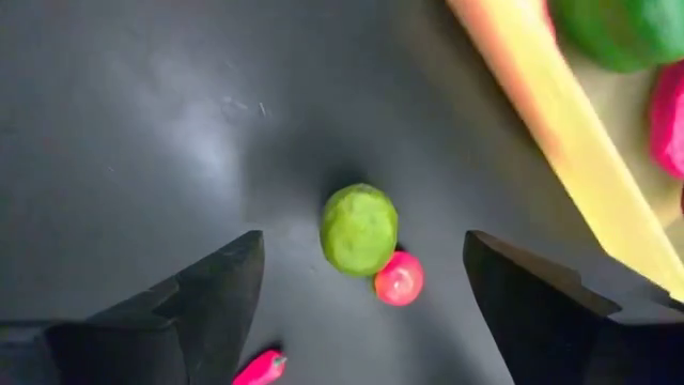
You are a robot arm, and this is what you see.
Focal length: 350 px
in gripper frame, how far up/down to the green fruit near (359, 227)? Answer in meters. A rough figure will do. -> down by 0.03m
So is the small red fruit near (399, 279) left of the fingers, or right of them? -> right
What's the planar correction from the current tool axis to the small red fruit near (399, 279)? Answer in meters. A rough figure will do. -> right by 0.02m; down by 0.06m
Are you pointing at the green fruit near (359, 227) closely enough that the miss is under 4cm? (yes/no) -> yes
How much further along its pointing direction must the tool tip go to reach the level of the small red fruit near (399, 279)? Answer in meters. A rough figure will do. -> 0.07m
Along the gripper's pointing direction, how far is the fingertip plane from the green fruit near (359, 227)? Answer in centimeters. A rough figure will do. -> 7cm
